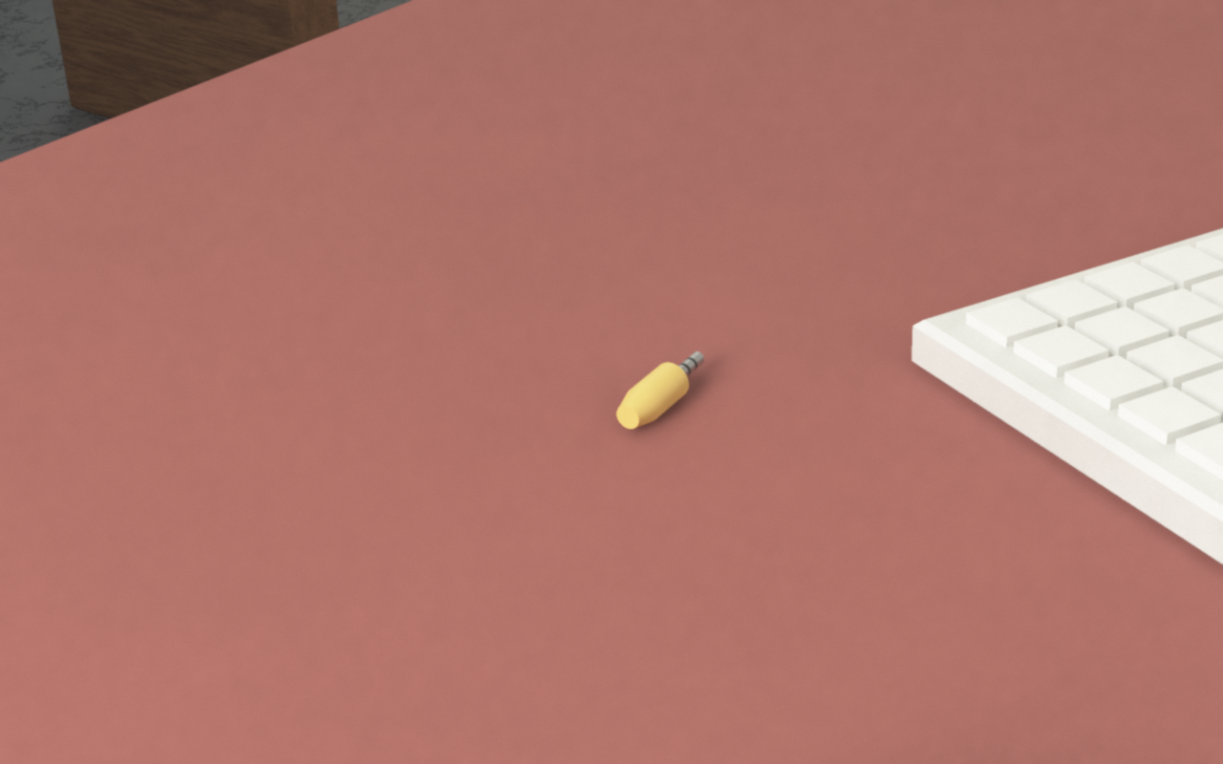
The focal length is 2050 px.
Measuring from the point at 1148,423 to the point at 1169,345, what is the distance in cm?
4.0

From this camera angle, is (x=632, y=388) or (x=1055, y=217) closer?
(x=632, y=388)

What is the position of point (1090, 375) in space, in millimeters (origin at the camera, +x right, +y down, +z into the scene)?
(113, -1, 483)

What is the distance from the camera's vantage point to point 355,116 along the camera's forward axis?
0.706 meters

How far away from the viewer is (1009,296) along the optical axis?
0.529 m

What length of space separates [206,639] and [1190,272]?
0.268 meters

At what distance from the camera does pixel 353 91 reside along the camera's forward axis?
2.390 ft

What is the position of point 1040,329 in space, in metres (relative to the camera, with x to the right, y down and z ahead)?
(0.106, -0.013, 0.507)

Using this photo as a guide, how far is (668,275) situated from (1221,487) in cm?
18.9

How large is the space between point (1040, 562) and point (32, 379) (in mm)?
269

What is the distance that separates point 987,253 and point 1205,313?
8.9 cm

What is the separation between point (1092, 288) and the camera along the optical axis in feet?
1.719

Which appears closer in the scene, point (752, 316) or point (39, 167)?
point (752, 316)

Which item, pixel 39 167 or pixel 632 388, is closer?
pixel 632 388

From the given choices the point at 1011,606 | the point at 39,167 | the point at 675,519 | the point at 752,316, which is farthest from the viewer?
the point at 39,167

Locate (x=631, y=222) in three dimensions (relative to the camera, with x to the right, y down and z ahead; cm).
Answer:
(0.6, -4.8, 61.6)

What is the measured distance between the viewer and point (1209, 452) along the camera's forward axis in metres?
0.450

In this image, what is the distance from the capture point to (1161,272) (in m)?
0.533

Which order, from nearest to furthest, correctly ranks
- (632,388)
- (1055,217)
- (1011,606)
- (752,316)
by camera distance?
(1011,606)
(632,388)
(752,316)
(1055,217)

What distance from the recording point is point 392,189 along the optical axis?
64.7 centimetres

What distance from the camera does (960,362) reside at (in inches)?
19.94

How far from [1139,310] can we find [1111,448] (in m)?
0.065

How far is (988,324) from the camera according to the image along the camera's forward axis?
509mm
